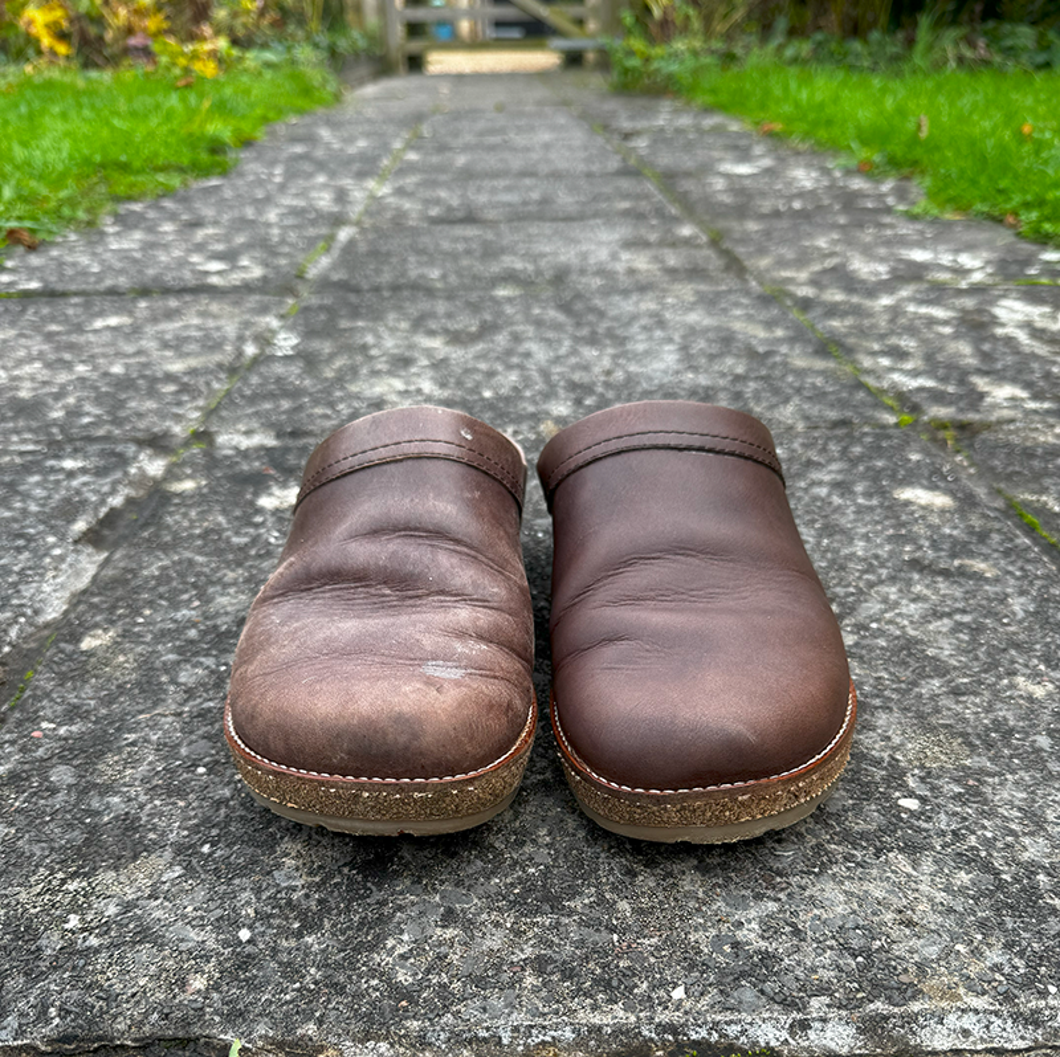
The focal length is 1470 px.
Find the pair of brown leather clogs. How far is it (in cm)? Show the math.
Pixel: (627, 629)
Opposite edges: (240, 640), (834, 624)
Size in pixels = sqrt((834 - 240)^2 + (640 - 624)^2) = 594 px
Actual size ≈ 21.5 cm
Depth = focal length * actual size / size in pixels = 1470 * 21.5 / 594 = 53.2 cm
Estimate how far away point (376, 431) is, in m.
0.608
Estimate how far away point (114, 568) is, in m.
0.663
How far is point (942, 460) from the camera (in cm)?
75.9
